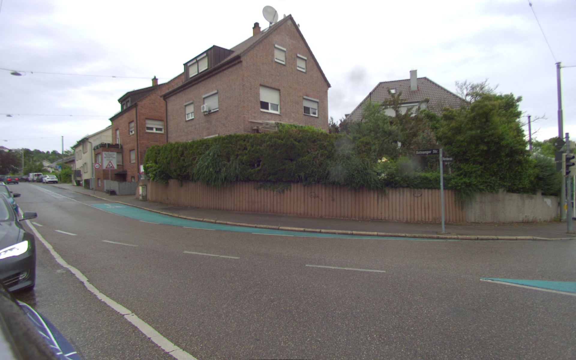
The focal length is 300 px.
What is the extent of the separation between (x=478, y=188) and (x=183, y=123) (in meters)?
19.9

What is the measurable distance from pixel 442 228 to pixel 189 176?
13.2 metres

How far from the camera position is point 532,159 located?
47.7ft

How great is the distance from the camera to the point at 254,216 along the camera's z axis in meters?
14.5

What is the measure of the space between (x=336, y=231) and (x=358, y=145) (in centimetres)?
508

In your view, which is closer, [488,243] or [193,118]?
[488,243]

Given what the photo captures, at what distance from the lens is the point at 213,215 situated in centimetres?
1458

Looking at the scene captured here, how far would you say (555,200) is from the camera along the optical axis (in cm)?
1675

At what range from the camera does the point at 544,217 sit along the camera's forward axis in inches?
631

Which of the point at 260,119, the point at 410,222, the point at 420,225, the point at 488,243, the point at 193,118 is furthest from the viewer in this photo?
the point at 193,118

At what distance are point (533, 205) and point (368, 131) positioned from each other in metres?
9.18

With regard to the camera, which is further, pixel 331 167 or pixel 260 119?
pixel 260 119

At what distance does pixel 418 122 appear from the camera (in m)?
27.1

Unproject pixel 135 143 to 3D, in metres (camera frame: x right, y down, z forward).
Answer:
(-14.95, -3.50, 30.14)

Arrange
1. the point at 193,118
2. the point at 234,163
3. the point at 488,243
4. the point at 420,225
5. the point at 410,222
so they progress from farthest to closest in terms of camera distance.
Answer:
1. the point at 193,118
2. the point at 234,163
3. the point at 410,222
4. the point at 420,225
5. the point at 488,243

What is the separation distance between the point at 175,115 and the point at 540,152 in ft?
78.9

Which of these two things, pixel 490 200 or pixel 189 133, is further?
pixel 189 133

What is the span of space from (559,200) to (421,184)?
9.70 m

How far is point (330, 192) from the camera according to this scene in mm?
14451

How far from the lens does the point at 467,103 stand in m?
14.3

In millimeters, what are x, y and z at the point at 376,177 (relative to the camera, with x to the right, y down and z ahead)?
(4353, -83, 13999)

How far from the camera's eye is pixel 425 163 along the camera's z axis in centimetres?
2231

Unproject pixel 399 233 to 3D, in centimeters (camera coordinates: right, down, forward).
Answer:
(399, 180, 1026)
